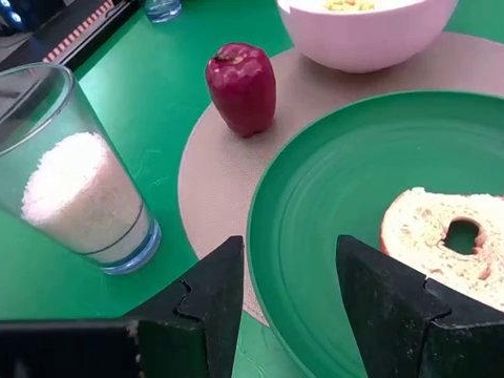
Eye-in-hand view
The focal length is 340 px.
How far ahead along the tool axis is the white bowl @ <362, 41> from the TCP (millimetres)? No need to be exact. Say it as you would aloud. Two hundred thirty millimetres.
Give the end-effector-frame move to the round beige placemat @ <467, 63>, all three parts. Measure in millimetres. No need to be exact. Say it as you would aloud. Right: two hundred seven millimetres, up: sixty-two millimetres and forward: two hundred eighty-three millimetres.
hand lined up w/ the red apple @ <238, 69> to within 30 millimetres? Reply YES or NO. NO.
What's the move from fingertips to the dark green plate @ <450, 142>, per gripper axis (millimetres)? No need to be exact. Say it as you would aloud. Right: one hundred forty-three millimetres, up: one millimetre and forward: one hundred seventy-four millimetres.
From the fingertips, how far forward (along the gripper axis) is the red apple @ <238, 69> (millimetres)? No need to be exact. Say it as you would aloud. Two hundred eight millimetres.
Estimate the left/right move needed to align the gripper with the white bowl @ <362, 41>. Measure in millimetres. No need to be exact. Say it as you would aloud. Right: eighty millimetres.
